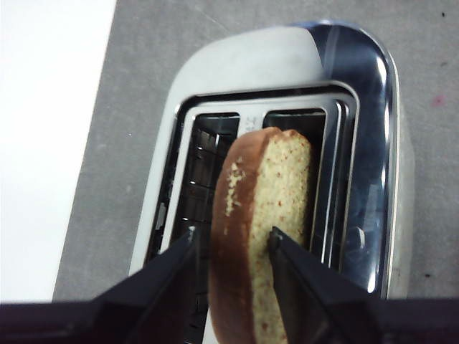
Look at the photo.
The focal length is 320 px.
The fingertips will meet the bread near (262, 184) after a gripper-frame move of 0.010 m right, 0.020 m up and 0.017 m forward.
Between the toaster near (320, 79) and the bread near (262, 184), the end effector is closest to the bread.
